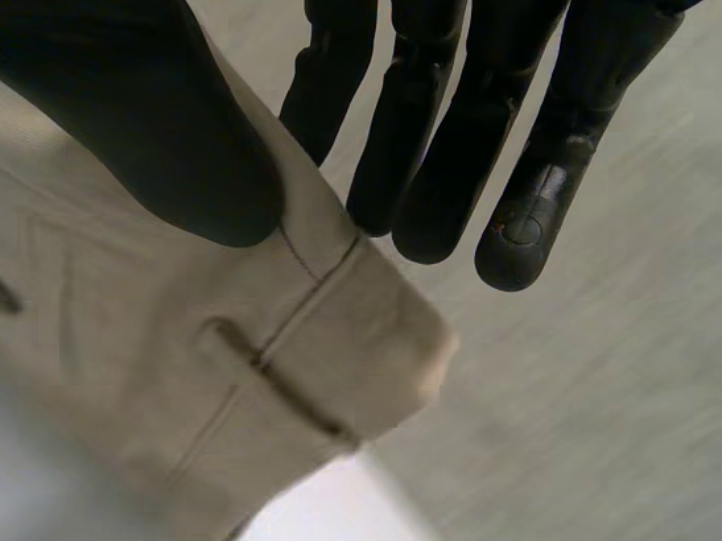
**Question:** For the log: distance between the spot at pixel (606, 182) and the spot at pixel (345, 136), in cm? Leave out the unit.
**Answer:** 33.8

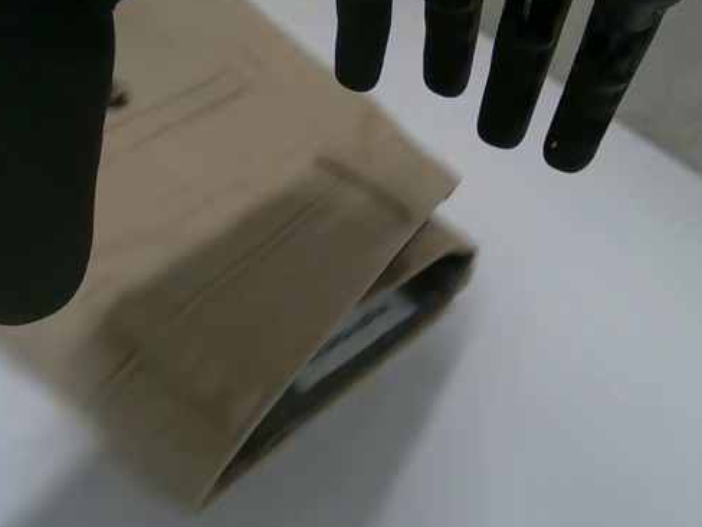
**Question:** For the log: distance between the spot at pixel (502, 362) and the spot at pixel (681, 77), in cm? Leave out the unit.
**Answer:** 46.4

